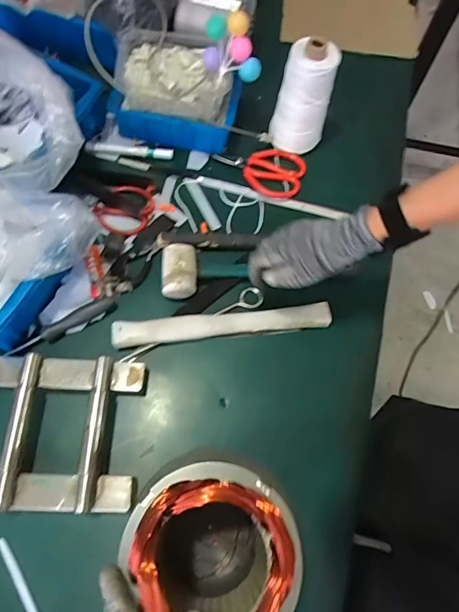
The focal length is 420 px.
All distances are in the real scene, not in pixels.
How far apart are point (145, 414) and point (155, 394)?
0.028m

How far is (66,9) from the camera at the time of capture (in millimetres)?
646

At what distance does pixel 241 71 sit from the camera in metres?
0.605

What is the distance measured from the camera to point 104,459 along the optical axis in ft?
1.642

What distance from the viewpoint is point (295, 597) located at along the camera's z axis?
1.164 feet

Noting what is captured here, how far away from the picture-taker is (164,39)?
621 millimetres

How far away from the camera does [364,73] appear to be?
792mm

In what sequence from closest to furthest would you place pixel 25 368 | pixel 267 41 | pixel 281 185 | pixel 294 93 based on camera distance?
1. pixel 25 368
2. pixel 294 93
3. pixel 281 185
4. pixel 267 41

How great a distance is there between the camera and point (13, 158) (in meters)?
0.566

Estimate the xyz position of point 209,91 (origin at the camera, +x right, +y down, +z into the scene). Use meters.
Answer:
(-0.029, -0.316, 0.615)

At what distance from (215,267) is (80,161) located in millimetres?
257

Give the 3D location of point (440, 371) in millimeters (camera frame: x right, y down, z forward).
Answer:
(679, 212, 1346)

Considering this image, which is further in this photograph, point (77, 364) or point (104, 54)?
point (104, 54)

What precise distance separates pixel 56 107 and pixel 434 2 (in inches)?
78.31

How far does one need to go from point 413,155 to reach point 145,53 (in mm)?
1261

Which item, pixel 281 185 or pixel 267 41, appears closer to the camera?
pixel 281 185

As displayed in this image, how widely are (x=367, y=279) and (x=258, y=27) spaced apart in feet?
1.704

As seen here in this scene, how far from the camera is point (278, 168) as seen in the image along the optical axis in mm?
682

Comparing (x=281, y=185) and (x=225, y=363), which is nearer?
(x=225, y=363)

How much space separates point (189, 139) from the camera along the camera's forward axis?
0.670 m

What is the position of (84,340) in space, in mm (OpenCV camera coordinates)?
(-202, 48, 581)

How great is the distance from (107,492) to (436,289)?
4.203ft

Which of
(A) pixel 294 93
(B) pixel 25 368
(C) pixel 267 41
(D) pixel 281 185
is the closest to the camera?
(B) pixel 25 368
